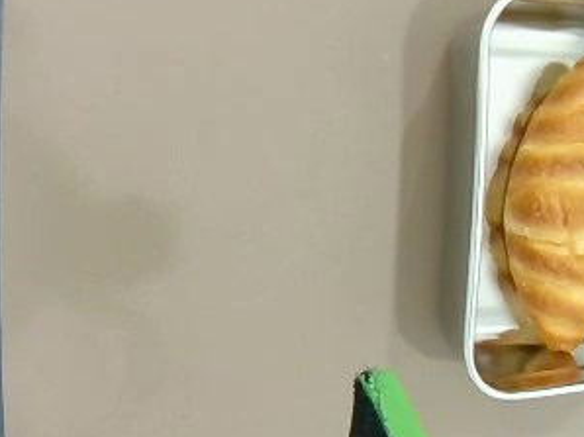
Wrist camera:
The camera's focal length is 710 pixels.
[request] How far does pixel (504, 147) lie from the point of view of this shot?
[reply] 35.2 centimeters
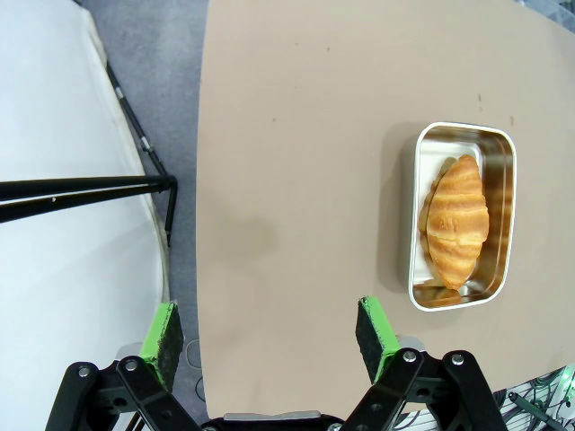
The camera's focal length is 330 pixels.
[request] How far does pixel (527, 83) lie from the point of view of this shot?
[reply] 31.4 centimeters
